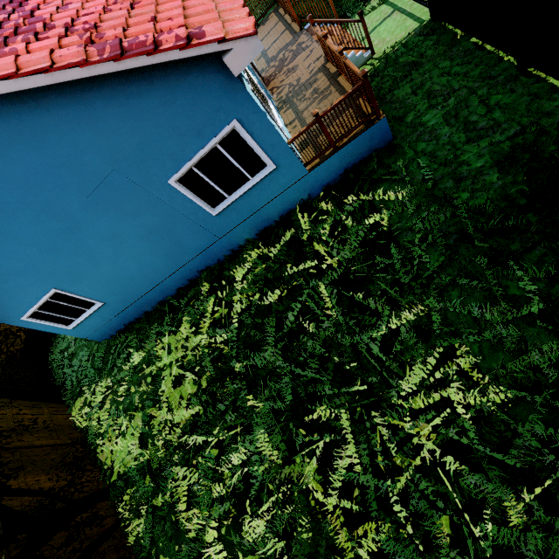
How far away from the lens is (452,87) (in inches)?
249

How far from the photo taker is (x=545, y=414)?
12.1ft

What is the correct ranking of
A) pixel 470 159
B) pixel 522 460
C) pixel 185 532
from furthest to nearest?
pixel 185 532
pixel 470 159
pixel 522 460

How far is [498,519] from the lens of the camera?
11.6 feet

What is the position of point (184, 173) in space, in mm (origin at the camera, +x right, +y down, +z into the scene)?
(-2069, -2317, 6102)

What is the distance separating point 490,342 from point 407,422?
1846 millimetres

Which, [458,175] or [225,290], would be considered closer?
[458,175]

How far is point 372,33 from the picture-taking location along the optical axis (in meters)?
8.68

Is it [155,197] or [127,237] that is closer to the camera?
[155,197]

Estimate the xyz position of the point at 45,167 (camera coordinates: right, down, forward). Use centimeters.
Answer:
(-447, -215, 535)

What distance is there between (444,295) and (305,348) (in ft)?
9.80

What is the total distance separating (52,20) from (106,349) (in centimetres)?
965

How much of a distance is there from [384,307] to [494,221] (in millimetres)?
2363

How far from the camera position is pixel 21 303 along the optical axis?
8.17 meters

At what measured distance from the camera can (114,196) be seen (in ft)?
20.2

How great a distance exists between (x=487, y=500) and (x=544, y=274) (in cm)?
332

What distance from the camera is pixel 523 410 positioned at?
3.80 meters

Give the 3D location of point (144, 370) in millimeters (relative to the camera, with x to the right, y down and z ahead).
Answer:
(-4349, 2942, 9008)

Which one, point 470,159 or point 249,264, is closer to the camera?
point 470,159

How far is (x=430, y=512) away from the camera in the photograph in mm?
3896

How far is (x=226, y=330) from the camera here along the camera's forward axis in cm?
739

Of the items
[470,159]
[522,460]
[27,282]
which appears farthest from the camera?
[27,282]

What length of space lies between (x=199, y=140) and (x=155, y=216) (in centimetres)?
225
